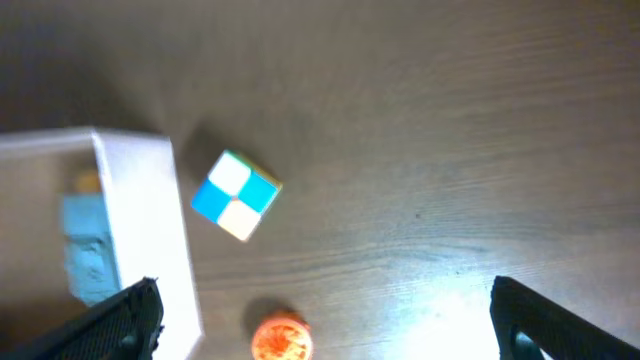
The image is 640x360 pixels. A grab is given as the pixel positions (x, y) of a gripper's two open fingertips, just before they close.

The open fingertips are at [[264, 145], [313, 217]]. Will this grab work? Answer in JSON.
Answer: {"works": false, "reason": "slips"}

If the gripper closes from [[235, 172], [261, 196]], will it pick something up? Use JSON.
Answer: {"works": false, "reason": "too_narrow"}

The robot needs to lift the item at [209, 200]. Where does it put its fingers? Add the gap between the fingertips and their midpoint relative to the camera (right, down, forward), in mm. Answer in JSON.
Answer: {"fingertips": [[206, 168], [278, 215]], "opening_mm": 73, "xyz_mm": [-65, 11, 280]}

